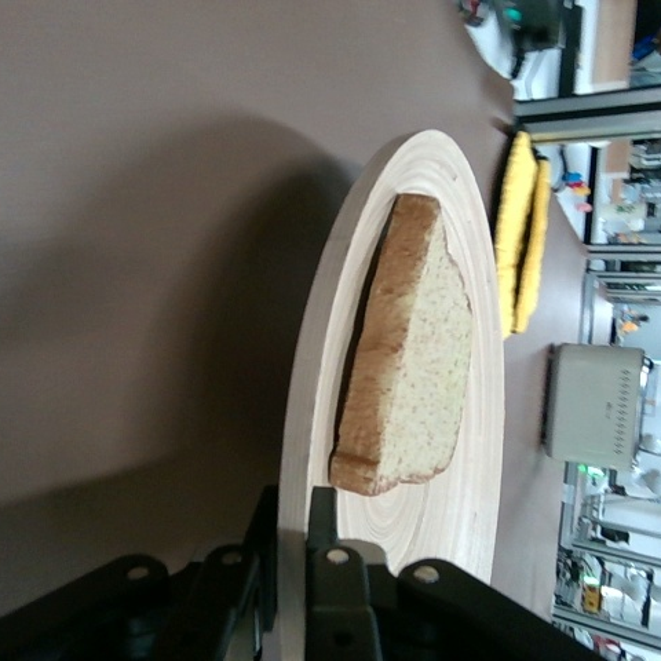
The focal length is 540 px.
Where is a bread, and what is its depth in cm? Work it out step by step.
Location: (406, 386)
Opposite edges: (383, 492), (444, 228)
Apparent size = sqrt((444 - 383)^2 + (492 - 228)^2) = 271 px
Actual size: about 10.7 cm
Distance from the camera = focal length * actual size / apparent size = 540 * 10.7 / 271 = 21.3 cm
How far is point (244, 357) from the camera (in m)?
0.225
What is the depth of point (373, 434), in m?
0.186
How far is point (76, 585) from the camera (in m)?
0.106
